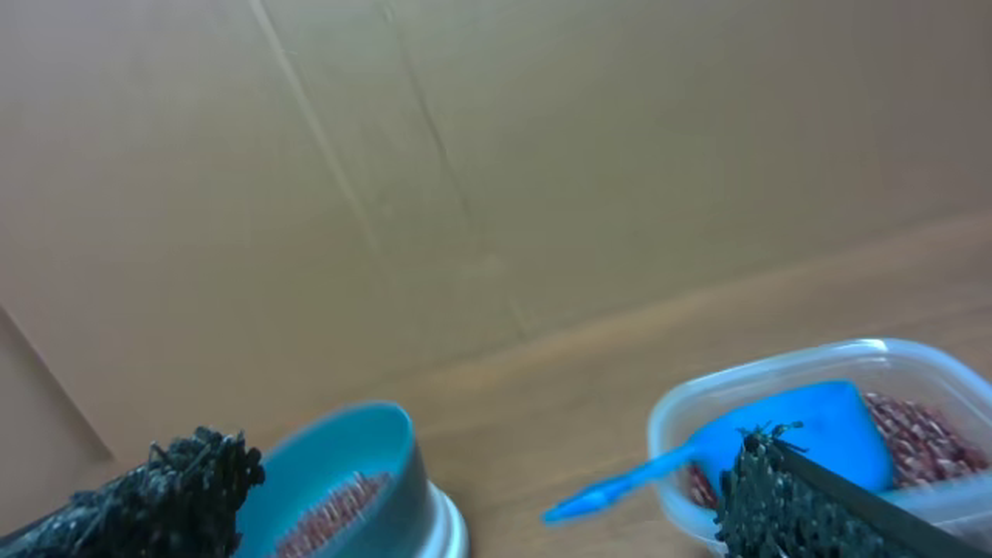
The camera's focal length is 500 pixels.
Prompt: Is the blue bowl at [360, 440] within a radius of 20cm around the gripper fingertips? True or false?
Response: False.

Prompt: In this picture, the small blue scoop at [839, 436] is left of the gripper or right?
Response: Right.

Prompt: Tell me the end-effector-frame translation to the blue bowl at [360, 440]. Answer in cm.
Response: Left: 11.1cm, then down: 22.8cm, then forward: 25.2cm.

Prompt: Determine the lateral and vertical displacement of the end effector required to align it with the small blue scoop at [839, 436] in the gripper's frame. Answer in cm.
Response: Right: 15.3cm, then down: 8.5cm.

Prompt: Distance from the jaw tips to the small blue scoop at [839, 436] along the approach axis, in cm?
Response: 10.1cm.

